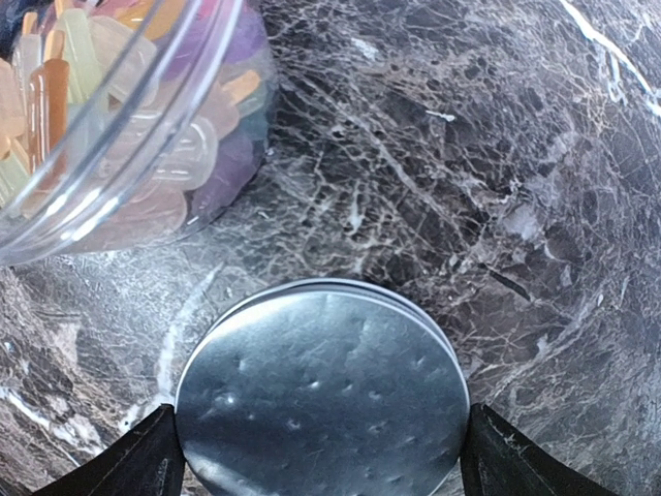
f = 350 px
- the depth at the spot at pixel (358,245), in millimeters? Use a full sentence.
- In this image, the depth of the spot at pixel (358,245) is roughly 94 mm.
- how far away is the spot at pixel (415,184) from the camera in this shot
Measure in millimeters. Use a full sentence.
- The depth of the spot at pixel (415,184) is 93 mm.
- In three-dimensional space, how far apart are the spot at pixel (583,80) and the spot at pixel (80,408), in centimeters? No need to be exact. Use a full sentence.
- The straight-line distance between the spot at pixel (583,80) and the spot at pixel (80,408) is 21 cm.
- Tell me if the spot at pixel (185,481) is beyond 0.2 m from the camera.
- nope
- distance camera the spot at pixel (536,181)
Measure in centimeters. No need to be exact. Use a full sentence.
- The range from the camera to the spot at pixel (536,181) is 9 cm.
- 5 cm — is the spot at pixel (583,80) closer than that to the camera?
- nope
